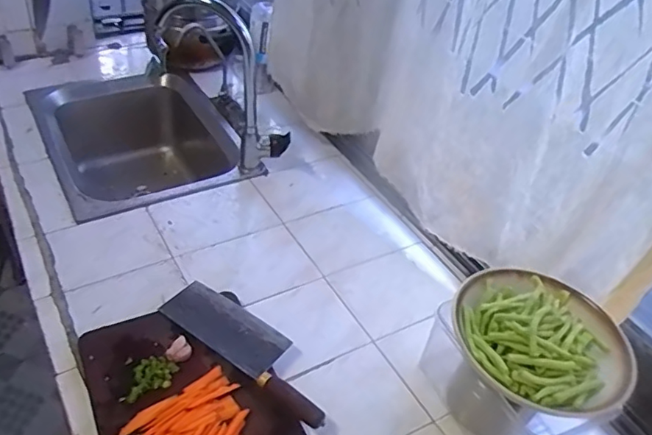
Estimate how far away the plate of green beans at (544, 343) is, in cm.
69.4
